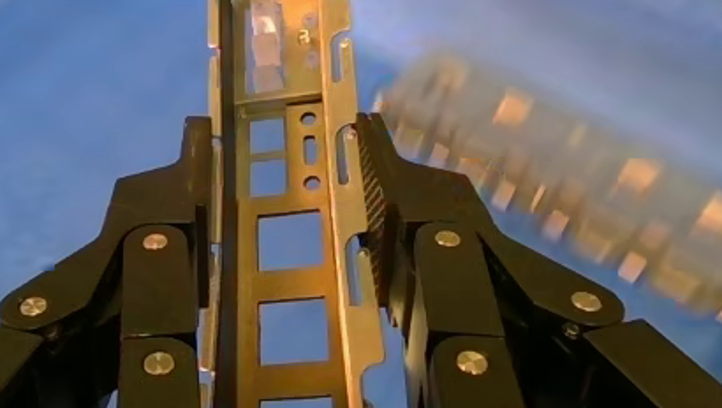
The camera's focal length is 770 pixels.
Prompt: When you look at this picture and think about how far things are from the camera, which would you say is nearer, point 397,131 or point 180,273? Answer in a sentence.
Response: Point 180,273 is nearer.

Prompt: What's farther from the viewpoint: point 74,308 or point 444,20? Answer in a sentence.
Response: Point 444,20 is further.

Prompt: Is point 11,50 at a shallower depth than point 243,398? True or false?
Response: false

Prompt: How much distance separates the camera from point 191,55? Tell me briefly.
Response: 29.6 cm from the camera.

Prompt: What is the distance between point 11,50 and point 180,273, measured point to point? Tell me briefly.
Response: approx 23.2 cm

